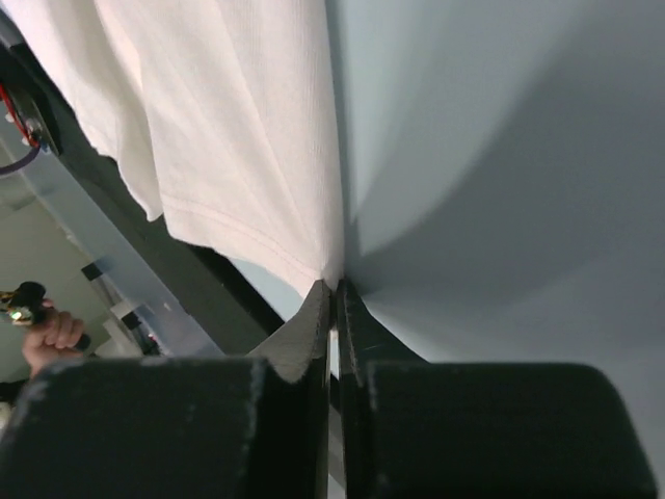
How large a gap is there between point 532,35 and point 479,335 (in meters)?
0.086

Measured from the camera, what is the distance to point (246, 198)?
164 mm

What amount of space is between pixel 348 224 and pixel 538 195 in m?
0.065

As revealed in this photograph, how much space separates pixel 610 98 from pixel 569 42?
12 mm

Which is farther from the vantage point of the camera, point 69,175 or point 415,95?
point 69,175

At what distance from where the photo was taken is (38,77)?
317 millimetres

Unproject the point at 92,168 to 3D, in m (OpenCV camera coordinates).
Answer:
(-0.205, -0.069, 0.335)

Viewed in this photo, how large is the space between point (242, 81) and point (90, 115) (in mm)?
145

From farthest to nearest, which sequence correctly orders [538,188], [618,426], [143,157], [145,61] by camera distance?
1. [143,157]
2. [145,61]
3. [538,188]
4. [618,426]

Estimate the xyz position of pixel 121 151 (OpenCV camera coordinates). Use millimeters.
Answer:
(-110, -50, 202)

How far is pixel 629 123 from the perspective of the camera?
0.236 feet

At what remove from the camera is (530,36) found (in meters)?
0.074

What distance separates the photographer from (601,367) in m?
0.105

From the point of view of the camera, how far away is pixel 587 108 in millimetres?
75

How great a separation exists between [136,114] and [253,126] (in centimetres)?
9.2

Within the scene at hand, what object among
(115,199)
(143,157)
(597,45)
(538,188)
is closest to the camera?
(597,45)

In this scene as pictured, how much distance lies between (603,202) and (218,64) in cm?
11.5

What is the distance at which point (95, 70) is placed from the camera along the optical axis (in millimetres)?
188

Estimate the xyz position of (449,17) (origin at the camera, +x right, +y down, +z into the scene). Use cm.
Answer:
(2.2, -4.7, 8.1)

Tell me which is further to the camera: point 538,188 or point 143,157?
point 143,157

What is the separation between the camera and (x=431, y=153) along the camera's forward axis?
103 millimetres

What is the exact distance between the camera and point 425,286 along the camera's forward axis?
0.438 feet
